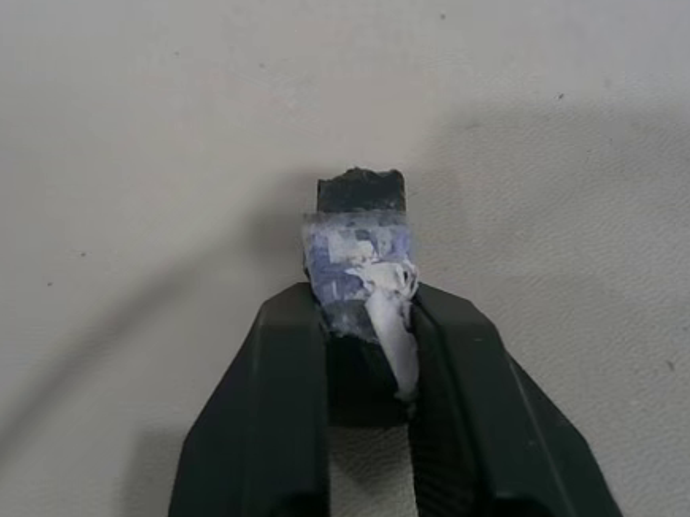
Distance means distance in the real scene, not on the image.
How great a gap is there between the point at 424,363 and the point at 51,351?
0.216ft

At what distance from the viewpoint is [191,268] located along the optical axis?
0.11m

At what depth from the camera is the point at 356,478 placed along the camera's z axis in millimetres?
95

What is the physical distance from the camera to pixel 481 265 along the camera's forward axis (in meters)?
0.11

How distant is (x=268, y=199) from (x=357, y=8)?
4.9 centimetres

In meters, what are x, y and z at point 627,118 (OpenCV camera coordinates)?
(0.054, -0.027, 0.121)

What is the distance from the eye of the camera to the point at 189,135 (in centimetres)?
12.1

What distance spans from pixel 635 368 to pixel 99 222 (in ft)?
0.32

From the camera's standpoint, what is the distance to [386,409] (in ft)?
0.28

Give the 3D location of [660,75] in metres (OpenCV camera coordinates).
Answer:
(0.062, -0.036, 0.125)

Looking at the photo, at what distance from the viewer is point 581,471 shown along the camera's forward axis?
0.210 ft

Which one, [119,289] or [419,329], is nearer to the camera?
[419,329]

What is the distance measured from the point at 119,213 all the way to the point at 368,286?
55 mm

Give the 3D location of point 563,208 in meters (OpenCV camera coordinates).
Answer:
(0.039, -0.009, 0.114)

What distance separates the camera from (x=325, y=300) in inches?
3.34

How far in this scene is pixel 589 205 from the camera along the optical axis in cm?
11.4

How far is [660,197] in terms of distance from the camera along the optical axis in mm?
114

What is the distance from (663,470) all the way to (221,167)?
90 millimetres

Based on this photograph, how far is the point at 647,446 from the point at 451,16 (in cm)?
9.0

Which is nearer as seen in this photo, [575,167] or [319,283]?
[319,283]
